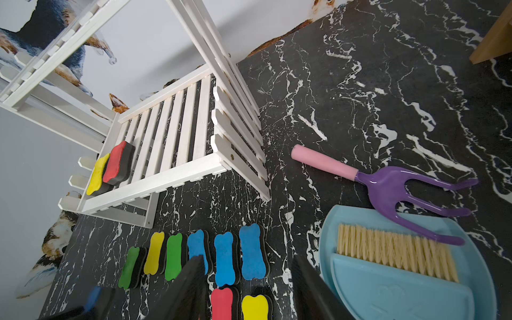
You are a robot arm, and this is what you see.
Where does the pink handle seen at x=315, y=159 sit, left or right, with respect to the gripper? right
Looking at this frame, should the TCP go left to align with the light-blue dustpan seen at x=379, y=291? No.
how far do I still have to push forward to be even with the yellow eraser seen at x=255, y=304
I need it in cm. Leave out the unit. 7.7
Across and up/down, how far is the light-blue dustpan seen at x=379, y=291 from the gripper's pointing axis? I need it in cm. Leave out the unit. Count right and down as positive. (14.1, 12.1)
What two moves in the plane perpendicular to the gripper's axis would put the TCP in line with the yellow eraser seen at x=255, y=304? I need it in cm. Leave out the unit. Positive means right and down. (0.4, 18.5)
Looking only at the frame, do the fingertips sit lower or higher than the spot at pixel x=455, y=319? Higher.
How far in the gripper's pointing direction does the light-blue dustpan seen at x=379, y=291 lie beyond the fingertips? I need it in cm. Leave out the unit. 5.8
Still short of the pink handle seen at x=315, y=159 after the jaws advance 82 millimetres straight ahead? Yes.
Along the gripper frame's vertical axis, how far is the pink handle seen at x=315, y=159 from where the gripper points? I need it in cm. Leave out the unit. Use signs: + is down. 3.6
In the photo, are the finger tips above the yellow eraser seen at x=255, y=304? Yes.
